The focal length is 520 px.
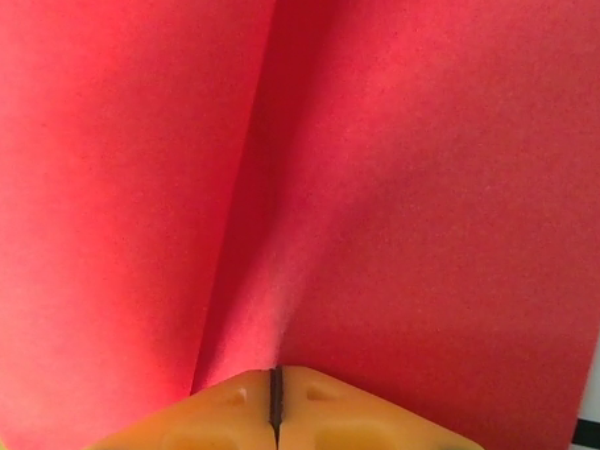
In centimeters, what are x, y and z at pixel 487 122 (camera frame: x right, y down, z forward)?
(2.3, -1.3, 6.5)

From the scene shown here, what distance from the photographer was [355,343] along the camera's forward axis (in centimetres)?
8.1

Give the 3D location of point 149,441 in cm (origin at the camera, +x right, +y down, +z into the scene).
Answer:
(-1.9, 2.8, 6.7)

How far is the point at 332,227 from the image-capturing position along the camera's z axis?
7.8cm

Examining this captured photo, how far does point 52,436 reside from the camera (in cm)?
9.6

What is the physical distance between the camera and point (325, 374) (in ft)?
0.283

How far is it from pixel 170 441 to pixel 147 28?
2.32 inches

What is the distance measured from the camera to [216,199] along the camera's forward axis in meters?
0.088

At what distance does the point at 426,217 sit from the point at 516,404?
27 millimetres

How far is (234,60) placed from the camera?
8.0 centimetres

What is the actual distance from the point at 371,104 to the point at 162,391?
64mm

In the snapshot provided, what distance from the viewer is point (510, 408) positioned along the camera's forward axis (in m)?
0.072

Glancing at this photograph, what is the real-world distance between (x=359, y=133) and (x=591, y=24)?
1.16 inches

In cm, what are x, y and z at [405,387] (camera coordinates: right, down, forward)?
(1.5, 2.4, 7.9)

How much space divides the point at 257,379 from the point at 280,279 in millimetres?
16

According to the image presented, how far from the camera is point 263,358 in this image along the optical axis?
9.1cm

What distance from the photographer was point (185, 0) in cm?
7.5
